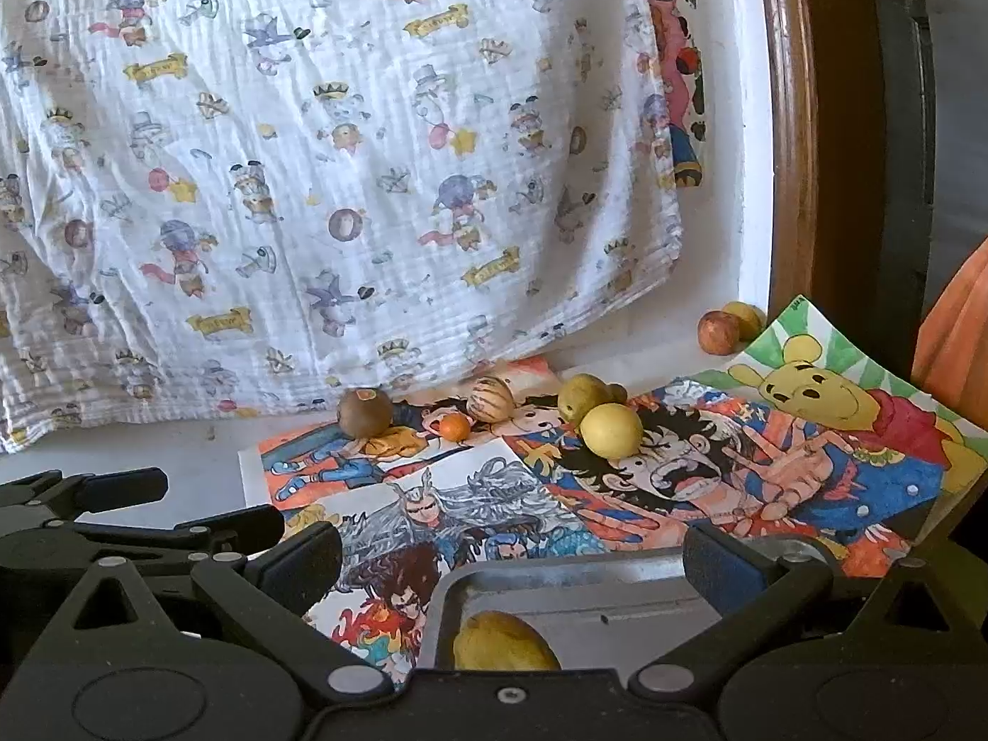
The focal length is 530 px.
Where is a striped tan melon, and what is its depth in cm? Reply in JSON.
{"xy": [492, 400], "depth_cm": 58.8}
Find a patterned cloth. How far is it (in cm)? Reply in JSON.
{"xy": [251, 161], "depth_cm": 45.2}
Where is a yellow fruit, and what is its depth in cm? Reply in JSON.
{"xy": [496, 641], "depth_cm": 28.1}
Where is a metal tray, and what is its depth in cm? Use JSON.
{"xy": [618, 612], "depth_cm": 35.2}
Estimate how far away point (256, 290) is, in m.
0.507
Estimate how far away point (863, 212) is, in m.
0.665
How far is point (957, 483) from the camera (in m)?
0.400
